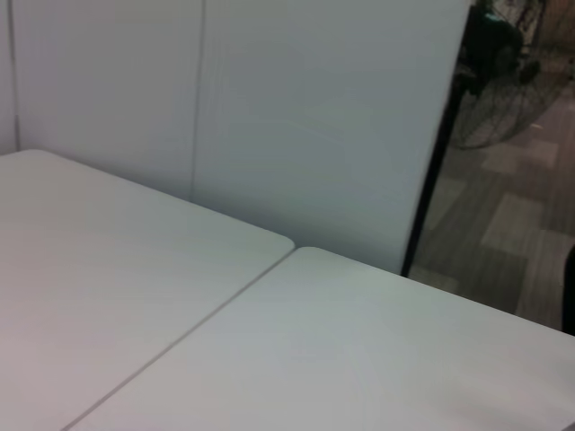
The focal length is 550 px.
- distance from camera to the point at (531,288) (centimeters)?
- around 211.3 cm
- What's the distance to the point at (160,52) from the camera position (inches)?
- around 35.2 in
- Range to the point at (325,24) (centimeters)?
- around 76.7 cm
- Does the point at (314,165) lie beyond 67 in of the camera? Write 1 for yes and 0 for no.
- 0
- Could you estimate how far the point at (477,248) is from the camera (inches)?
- around 93.9 in
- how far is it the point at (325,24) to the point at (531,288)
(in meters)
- around 1.704 m
